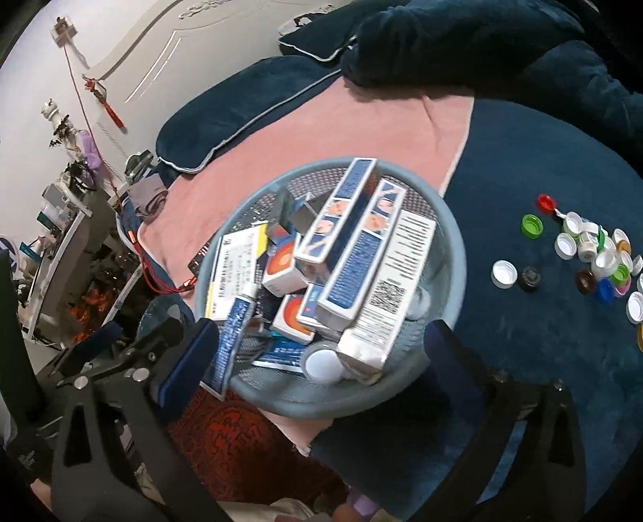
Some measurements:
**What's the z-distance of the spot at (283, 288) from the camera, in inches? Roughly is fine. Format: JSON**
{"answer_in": 8}

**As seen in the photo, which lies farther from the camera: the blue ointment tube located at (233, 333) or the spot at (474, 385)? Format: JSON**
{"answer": "blue ointment tube located at (233, 333)"}

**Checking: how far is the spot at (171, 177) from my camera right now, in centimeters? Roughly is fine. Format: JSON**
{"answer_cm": 51}

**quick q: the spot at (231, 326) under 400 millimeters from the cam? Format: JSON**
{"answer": true}

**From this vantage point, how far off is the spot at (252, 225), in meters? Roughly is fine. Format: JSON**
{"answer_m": 0.25}

